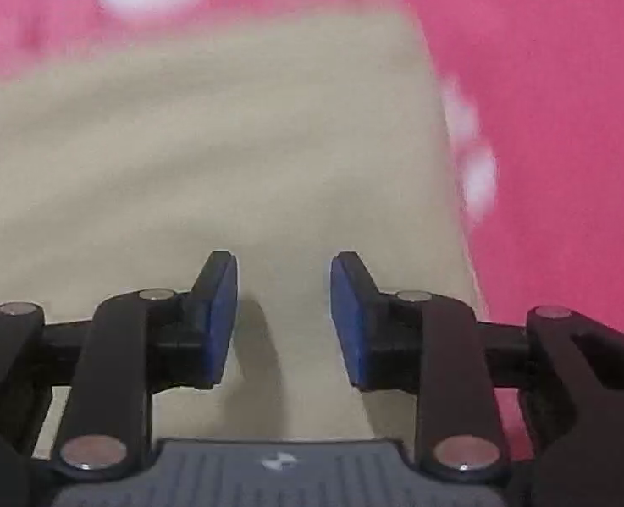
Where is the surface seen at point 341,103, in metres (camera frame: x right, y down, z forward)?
(0.009, -0.047, 0.194)

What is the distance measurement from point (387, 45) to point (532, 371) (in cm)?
14.2

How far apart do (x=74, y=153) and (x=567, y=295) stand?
6.45 inches

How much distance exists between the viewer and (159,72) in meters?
0.206

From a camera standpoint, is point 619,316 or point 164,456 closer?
point 164,456

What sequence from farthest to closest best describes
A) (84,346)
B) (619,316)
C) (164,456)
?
1. (619,316)
2. (84,346)
3. (164,456)

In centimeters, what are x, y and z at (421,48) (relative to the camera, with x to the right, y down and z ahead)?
(3.8, -6.8, 20.5)

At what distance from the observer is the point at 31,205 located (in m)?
0.197

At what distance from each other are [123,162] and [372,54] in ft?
0.293

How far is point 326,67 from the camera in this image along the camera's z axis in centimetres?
20.0

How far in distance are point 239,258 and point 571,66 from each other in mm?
140

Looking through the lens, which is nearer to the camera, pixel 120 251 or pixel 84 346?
pixel 84 346

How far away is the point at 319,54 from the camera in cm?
20.2

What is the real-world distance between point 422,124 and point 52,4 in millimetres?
230

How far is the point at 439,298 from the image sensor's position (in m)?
0.106

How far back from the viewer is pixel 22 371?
0.264 ft

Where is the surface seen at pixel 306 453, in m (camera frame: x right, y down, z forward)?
(0.000, 0.020, 0.062)

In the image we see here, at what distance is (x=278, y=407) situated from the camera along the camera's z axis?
157mm

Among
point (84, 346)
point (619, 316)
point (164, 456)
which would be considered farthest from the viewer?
point (619, 316)

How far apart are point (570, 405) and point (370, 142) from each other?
5.11 inches

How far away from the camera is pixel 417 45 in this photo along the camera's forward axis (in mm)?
204

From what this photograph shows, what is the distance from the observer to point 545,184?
19.8 cm

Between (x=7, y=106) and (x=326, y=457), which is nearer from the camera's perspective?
(x=326, y=457)
